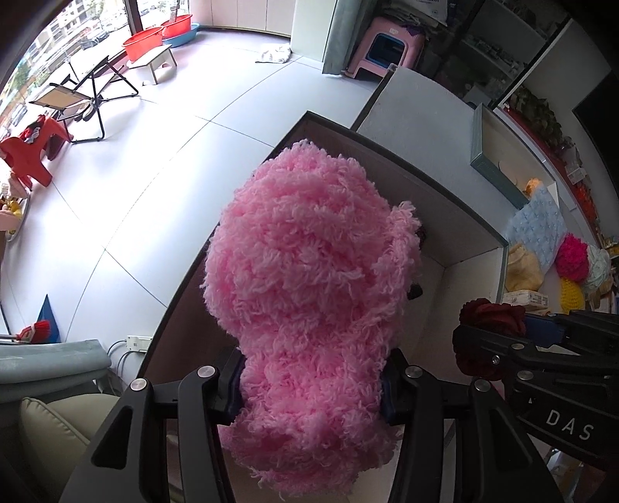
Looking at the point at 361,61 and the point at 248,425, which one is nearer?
the point at 248,425

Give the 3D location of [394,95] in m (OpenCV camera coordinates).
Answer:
(0.144, -0.290, 0.320)

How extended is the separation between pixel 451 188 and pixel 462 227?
0.15 metres

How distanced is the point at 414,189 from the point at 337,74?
1.36 meters

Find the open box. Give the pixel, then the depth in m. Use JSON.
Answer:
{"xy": [459, 227], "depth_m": 0.176}

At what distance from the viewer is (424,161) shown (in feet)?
0.95

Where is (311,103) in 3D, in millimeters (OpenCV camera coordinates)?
(0, -772, 971)

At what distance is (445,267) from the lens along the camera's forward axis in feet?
0.79

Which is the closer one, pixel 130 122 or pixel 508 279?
pixel 508 279

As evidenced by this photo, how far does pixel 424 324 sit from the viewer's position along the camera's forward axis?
0.732ft

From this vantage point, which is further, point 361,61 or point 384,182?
point 361,61

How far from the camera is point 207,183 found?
0.80 meters

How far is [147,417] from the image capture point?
47mm

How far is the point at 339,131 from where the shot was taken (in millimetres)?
154

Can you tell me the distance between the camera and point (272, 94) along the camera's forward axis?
3.153 ft

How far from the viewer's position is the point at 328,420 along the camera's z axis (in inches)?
2.44

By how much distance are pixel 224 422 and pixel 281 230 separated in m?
0.07

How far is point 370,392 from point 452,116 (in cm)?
48.7
